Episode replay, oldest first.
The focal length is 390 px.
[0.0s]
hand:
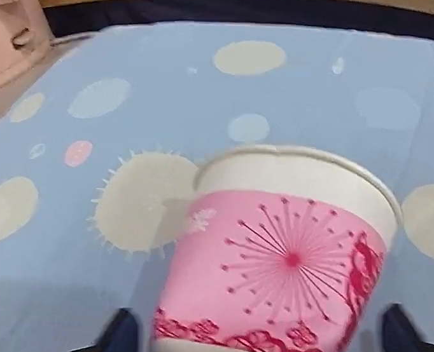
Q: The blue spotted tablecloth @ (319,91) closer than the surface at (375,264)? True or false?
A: false
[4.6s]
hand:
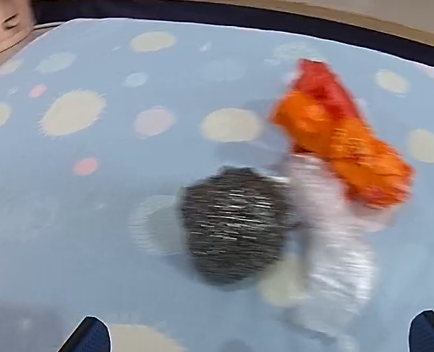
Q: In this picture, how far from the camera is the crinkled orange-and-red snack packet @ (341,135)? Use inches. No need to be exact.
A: Approximately 9 in.
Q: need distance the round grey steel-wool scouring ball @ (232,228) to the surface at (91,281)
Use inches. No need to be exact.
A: Roughly 4 in in a straight line.
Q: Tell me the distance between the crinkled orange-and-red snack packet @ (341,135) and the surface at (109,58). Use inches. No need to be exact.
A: They're about 11 in apart.
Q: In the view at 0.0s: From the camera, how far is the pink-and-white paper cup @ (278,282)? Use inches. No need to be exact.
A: Estimated at 4 in.
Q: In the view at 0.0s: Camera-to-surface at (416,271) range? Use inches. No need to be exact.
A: I'd say 6 in.
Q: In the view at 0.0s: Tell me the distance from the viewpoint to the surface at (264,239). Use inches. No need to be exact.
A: Maybe 5 in.
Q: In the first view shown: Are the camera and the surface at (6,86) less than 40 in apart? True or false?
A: true
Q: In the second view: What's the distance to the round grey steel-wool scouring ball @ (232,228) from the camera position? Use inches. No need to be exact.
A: Roughly 7 in.
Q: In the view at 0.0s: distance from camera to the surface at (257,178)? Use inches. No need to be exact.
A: 5 in.
